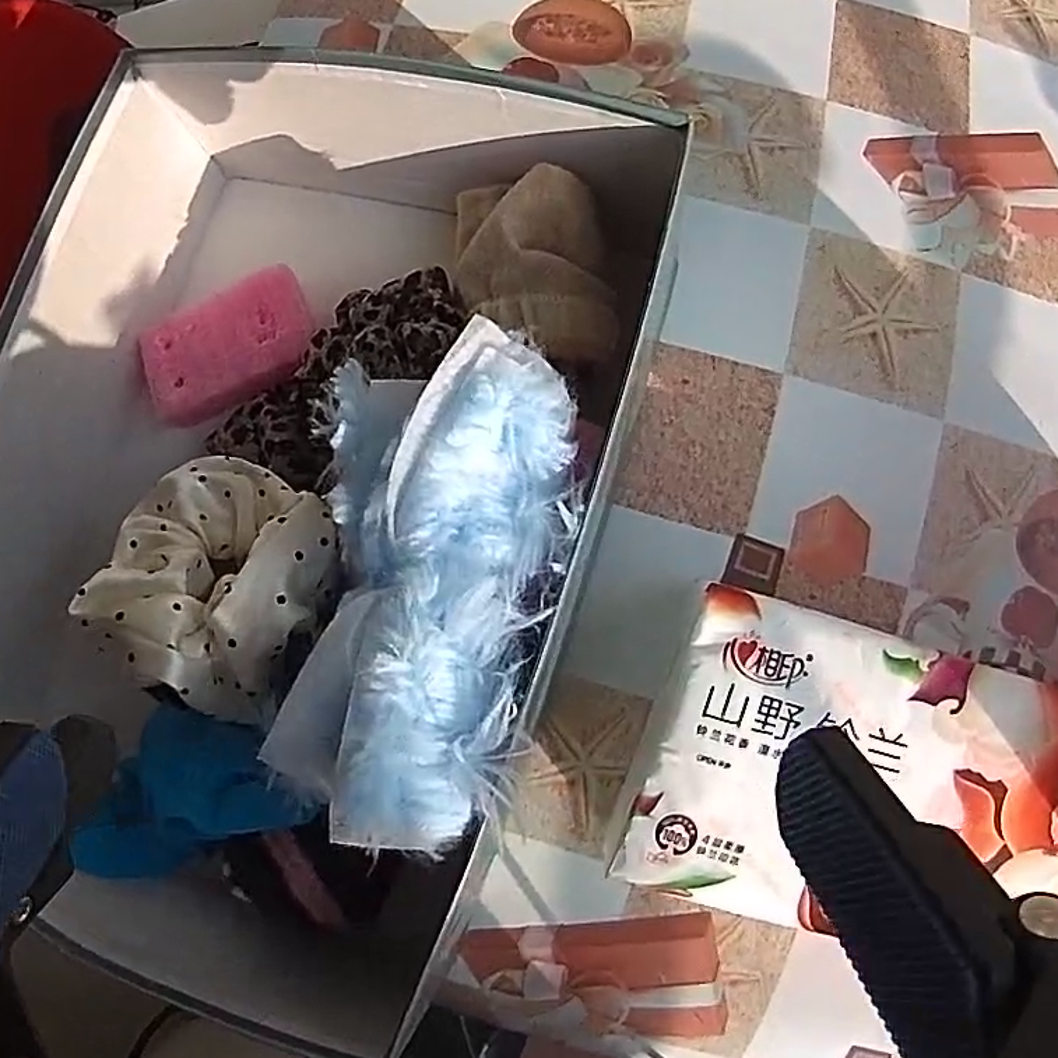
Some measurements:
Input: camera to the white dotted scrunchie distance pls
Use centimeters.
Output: roughly 23.6 centimeters
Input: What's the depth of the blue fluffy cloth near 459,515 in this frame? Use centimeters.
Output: roughly 21.2 centimeters
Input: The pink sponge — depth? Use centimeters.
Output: roughly 32.8 centimeters
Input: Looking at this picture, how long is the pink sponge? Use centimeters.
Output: roughly 7.2 centimeters
